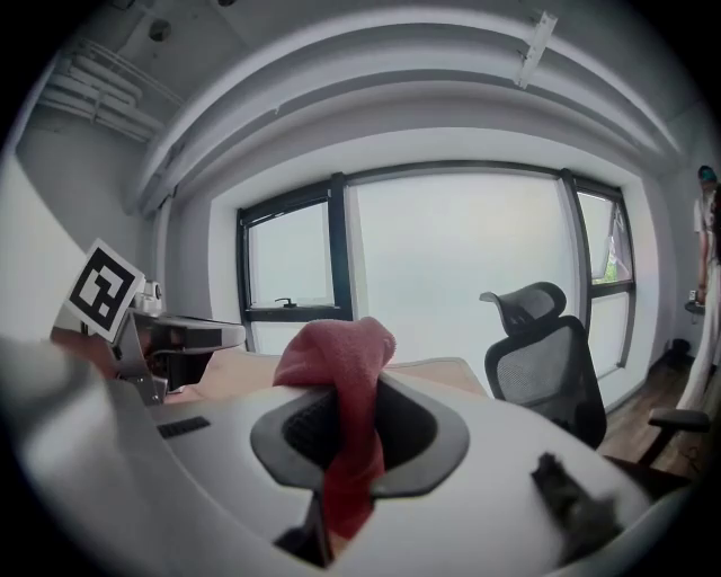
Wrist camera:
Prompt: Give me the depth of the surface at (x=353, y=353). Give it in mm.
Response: 85 mm

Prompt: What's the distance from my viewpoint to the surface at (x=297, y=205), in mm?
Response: 1103 mm

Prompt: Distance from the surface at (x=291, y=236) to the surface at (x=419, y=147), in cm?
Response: 102.5 cm

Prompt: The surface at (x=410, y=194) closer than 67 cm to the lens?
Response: no

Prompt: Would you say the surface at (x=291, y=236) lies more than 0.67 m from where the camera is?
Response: yes

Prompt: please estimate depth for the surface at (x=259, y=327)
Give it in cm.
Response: 128.4 cm

